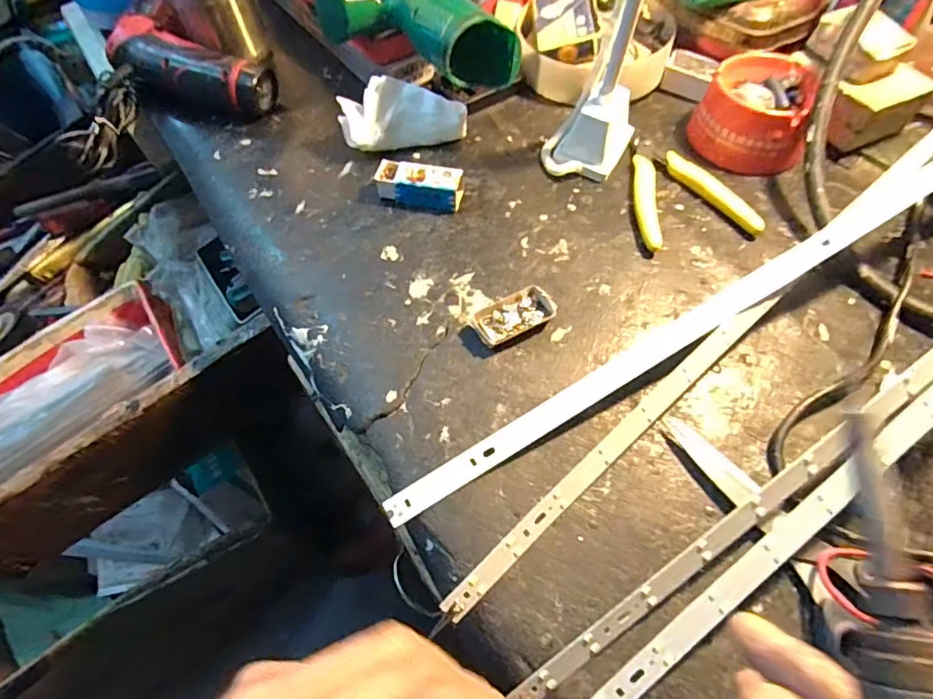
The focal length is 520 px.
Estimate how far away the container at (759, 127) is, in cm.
39.5
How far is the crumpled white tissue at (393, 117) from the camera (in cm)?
39.9
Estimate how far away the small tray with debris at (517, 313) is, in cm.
32.2
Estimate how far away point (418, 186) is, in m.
0.364
